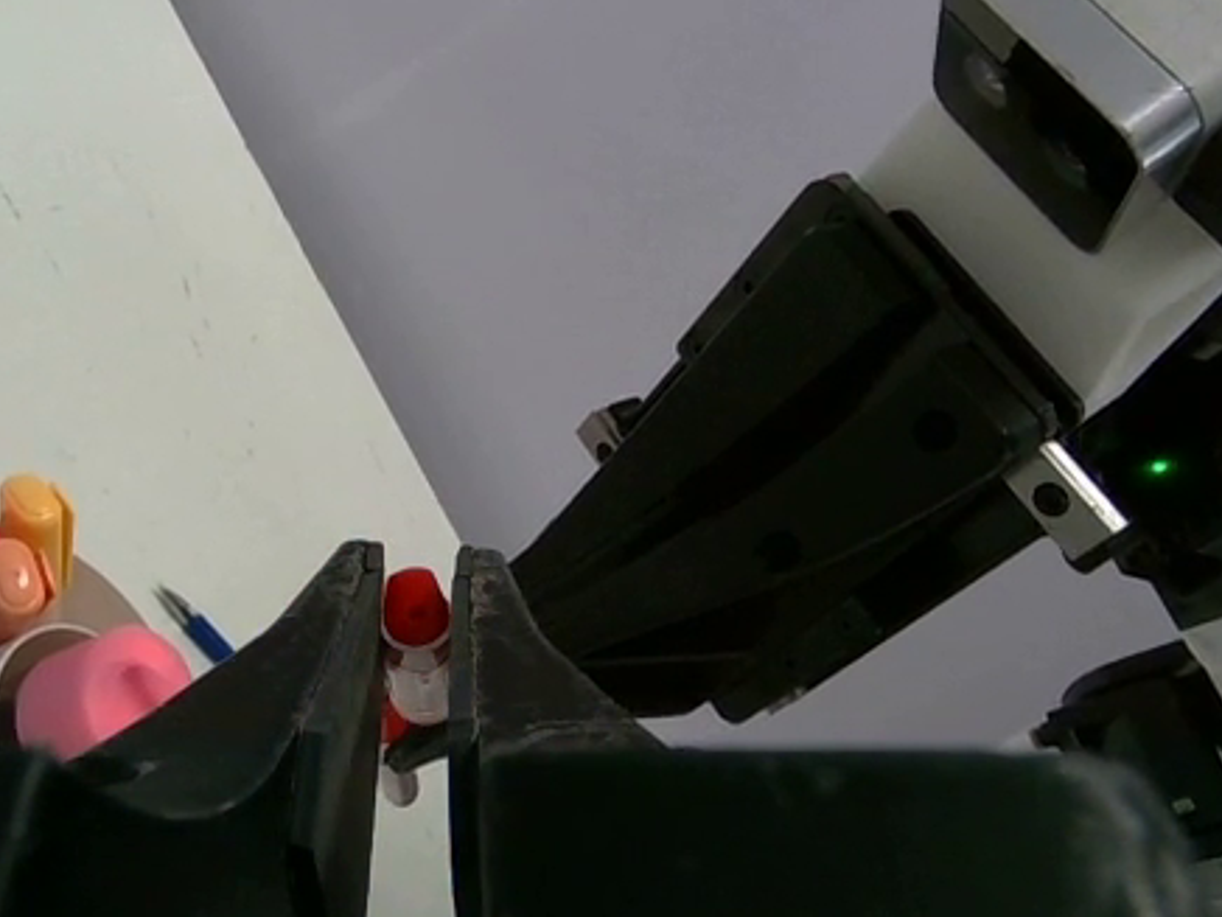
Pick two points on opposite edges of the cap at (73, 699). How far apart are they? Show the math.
Real size: about 4.6 cm
Edge pixels: (17, 731), (171, 645)
Apparent size = sqrt((171 - 17)^2 + (731 - 645)^2) = 176 px
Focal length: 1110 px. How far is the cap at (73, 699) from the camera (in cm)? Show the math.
Distance from the camera = focal length * real size / apparent size = 1110 * 4.6 / 176 = 29.0 cm
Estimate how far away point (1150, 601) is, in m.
0.733
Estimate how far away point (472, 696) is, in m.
0.091
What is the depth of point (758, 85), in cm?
75.3
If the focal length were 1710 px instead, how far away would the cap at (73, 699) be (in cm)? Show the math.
Distance from the camera = focal length * real size / apparent size = 1710 * 4.6 / 176 = 44.7 cm
